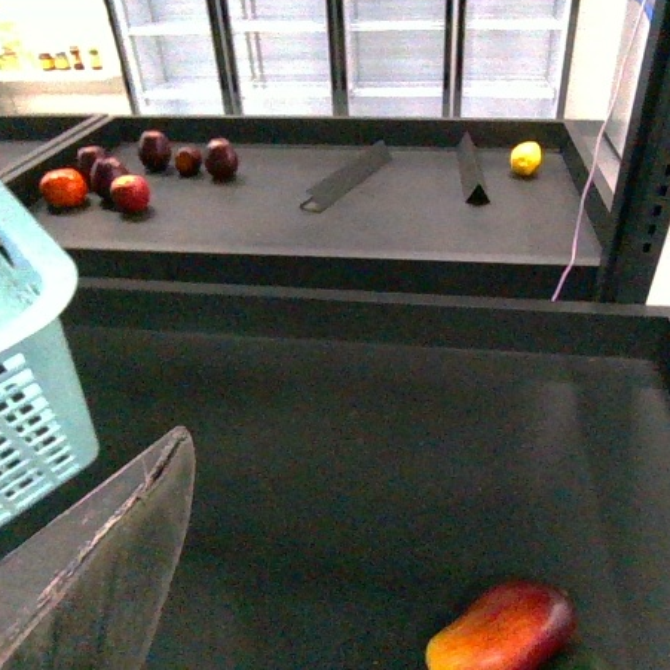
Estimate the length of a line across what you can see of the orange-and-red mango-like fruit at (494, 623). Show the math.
Physical size: about 9.7 cm
Edges: (450, 623), (575, 623)
Size in the image = 575 - 450 = 125 px
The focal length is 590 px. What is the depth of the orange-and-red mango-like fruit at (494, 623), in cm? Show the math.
Depth = focal length * physical size / size in the image = 590 * 9.7 / 125 = 45.8 cm
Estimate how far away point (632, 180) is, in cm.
73.2
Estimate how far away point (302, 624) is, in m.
0.488
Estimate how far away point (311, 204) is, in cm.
120.5
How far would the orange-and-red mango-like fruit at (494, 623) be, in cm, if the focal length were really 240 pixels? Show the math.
Depth = focal length * physical size / size in the image = 240 * 9.7 / 125 = 18.6 cm
